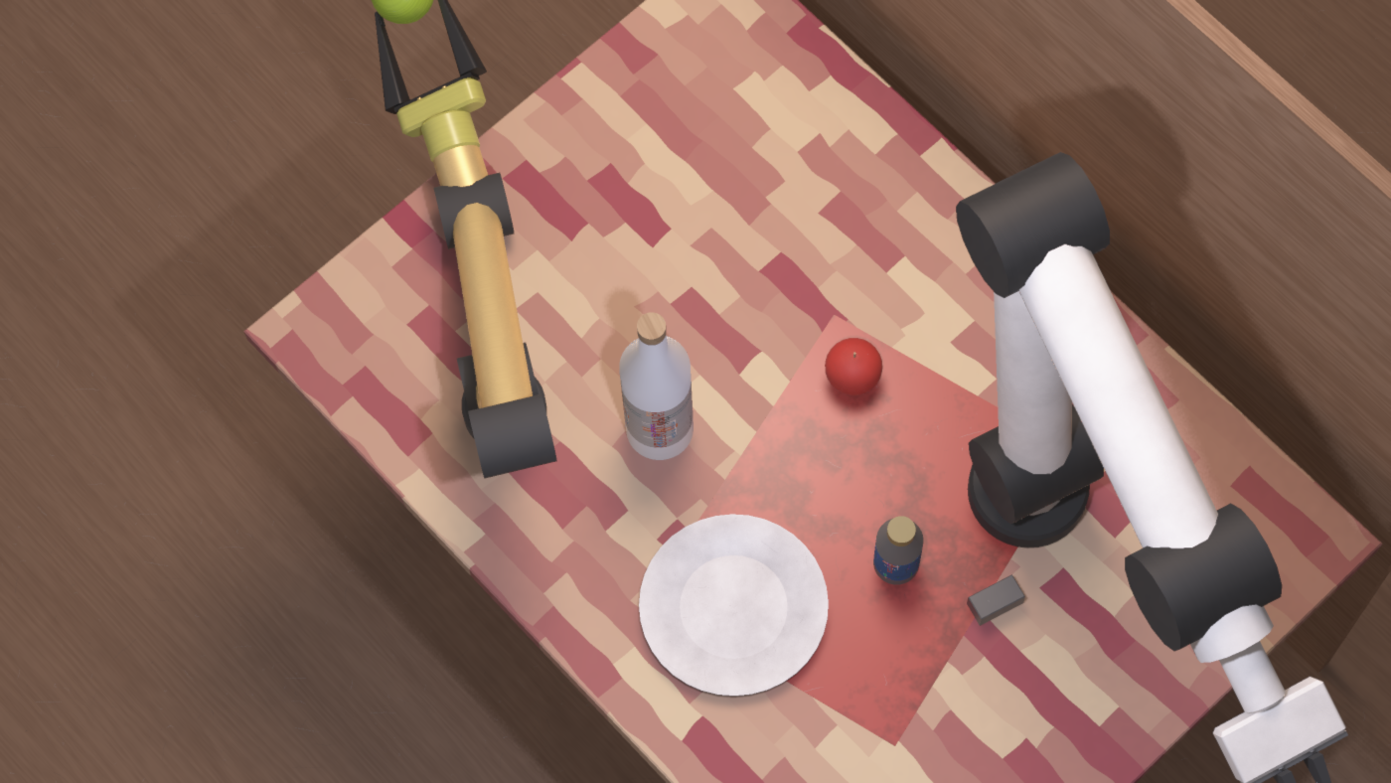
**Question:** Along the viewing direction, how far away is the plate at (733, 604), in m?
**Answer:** About 3.20 metres

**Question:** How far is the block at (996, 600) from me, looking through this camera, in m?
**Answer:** About 3.17 metres

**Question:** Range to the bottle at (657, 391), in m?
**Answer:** About 3.08 metres

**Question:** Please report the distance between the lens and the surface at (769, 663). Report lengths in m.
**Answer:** About 3.17 metres

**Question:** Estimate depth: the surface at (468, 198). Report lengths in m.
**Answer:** About 3.30 metres

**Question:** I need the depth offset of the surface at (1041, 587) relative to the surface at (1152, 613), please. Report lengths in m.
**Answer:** About 0.46 metres

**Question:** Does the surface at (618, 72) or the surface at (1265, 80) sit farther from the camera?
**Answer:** The surface at (618, 72)

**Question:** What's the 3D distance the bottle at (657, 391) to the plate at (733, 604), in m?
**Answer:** About 0.27 metres

